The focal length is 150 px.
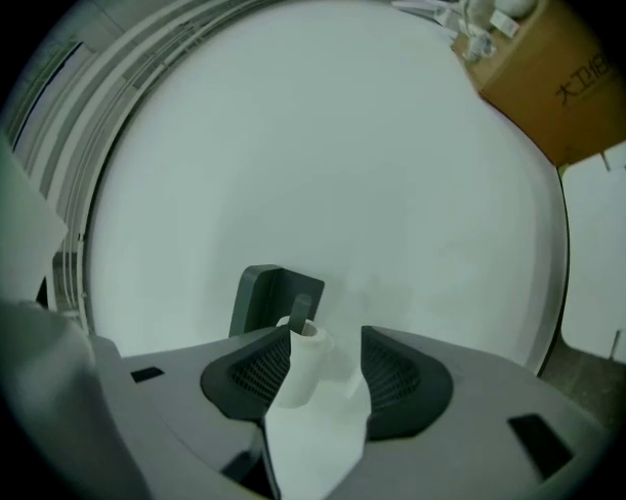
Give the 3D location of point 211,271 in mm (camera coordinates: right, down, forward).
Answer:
(-212, 44, 291)

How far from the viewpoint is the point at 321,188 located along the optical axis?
0.269 metres

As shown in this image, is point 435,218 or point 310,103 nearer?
point 435,218

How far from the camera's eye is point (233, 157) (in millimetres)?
298

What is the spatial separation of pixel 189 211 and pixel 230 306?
0.793 ft

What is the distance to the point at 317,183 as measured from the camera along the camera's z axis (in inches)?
10.64

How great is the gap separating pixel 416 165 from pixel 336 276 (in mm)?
269

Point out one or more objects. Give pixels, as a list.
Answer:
- holder [265, 299]

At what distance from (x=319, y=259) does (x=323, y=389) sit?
0.270 m

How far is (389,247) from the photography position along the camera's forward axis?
0.250 meters

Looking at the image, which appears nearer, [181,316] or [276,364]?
[276,364]

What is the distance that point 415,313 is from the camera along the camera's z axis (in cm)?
23.9

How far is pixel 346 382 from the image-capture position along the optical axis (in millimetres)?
249

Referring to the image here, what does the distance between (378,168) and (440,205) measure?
14.0 centimetres

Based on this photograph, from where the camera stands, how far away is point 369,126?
26.3cm

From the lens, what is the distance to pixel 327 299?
258 mm

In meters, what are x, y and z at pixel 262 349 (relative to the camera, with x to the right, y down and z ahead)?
(-0.026, 0.051, 0.070)

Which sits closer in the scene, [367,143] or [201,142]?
[367,143]
